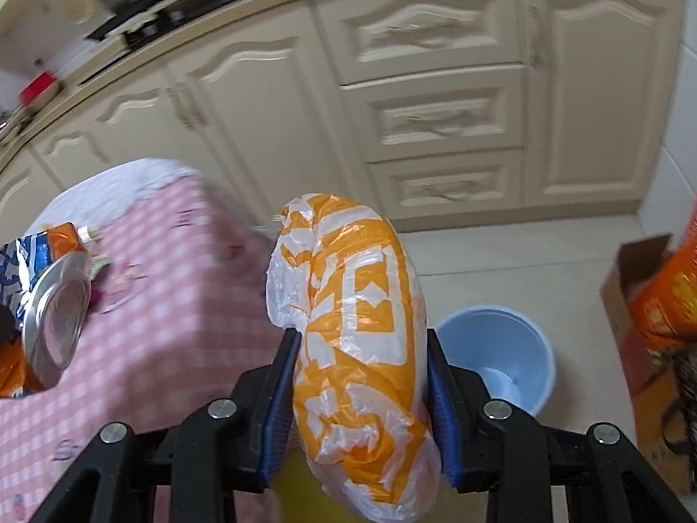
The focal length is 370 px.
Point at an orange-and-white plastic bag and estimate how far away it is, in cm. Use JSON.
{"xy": [343, 281], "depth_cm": 11.0}
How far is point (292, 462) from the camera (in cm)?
33.3
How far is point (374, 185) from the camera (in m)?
1.00
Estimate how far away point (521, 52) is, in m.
0.65
